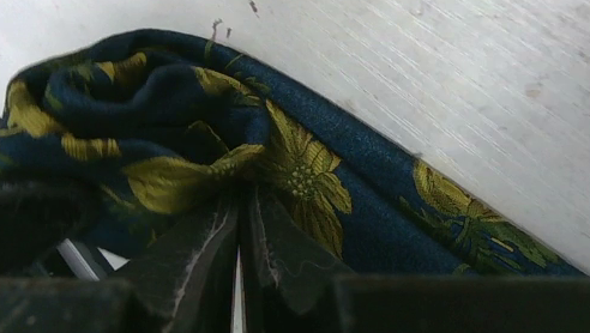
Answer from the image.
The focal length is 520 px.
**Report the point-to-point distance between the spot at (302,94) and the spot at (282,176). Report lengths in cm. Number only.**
2.2

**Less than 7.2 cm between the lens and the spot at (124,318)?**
yes

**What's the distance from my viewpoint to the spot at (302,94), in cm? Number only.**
13.7

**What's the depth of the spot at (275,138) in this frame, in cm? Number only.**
13.7

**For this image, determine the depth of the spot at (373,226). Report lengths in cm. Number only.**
12.8

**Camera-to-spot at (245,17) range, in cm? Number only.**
14.5

